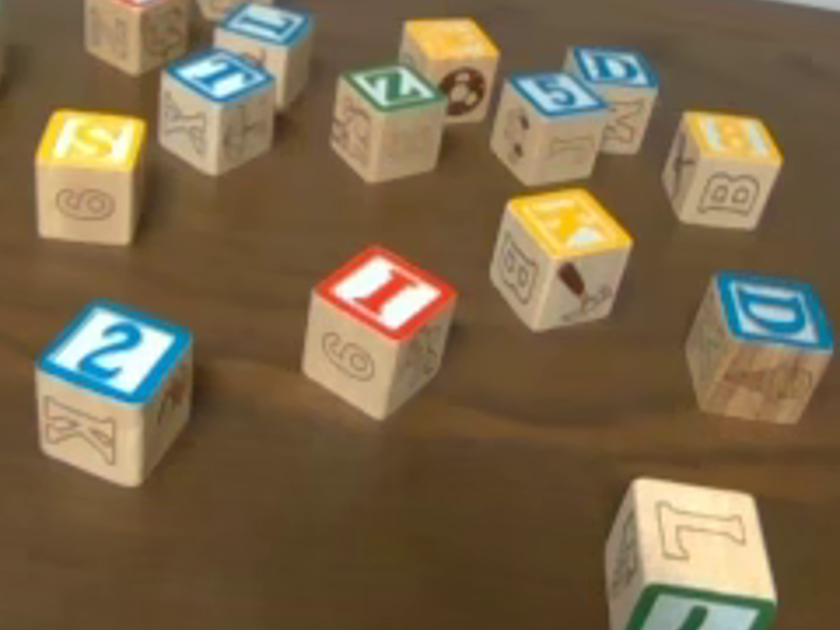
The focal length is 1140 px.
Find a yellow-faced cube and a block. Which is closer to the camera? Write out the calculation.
Yellow-faced cube: pixel (561, 239), depth ~ 34.6 cm
Block: pixel (120, 362), depth ~ 27.9 cm
Comparison: 27.9 < 34.6
Closer: block
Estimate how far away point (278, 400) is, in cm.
31.8
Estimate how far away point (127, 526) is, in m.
0.277
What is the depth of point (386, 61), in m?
0.486
